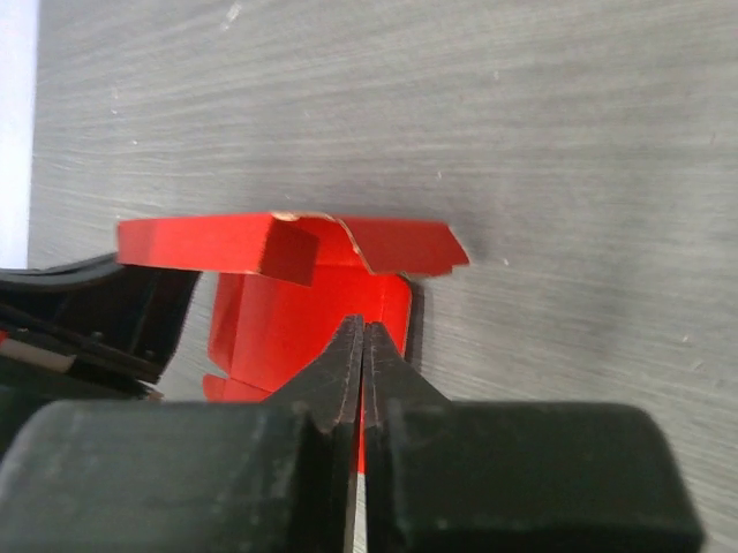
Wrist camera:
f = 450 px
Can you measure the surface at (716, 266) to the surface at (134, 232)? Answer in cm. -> Close to 24.7 cm.
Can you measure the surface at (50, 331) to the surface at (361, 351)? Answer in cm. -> Close to 15.6 cm.
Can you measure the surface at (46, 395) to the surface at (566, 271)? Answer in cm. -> Close to 22.0 cm.
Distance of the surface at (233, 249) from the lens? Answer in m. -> Looks like 0.173 m.
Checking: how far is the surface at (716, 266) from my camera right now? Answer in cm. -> Roughly 15.0 cm.
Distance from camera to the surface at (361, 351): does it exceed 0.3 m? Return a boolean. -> false
